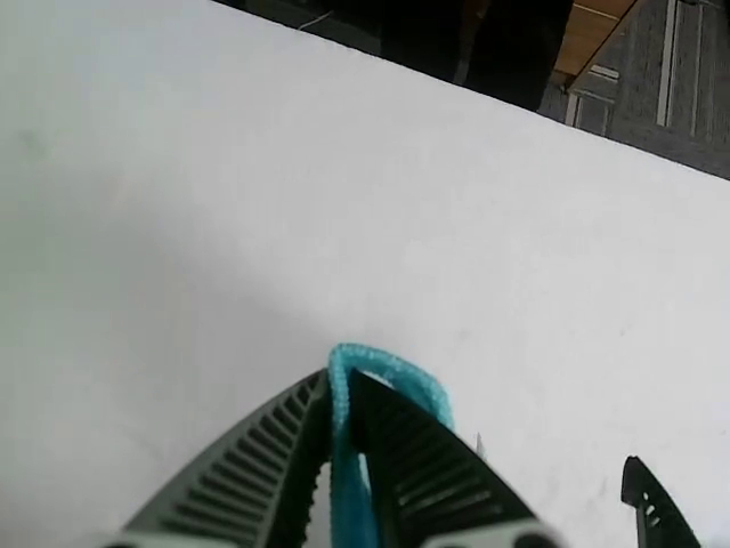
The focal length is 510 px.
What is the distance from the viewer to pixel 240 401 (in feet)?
1.070

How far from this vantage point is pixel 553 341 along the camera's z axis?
0.353 metres

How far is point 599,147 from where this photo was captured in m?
0.398

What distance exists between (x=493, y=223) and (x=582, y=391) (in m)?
0.129

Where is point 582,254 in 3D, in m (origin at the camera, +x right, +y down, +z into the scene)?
(0.157, -0.014, 0.373)

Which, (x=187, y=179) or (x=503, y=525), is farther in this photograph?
(x=187, y=179)

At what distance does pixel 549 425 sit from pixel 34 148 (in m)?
0.397

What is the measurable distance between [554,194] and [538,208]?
17 millimetres

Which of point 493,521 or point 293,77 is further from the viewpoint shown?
point 293,77

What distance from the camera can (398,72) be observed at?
1.321ft

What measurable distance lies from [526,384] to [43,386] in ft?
1.004

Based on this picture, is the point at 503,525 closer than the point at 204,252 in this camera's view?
Yes

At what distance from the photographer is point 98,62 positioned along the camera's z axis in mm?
384

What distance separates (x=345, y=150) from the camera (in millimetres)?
380

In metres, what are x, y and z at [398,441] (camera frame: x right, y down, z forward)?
(0.007, 0.034, 0.104)

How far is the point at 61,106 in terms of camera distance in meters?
0.371

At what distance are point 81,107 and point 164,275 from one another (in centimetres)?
14.3

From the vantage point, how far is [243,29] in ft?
1.314

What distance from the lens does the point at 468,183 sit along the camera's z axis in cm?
38.1

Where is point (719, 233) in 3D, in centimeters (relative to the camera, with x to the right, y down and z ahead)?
(26.5, -2.9, 38.7)

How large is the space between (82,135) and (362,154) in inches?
7.81
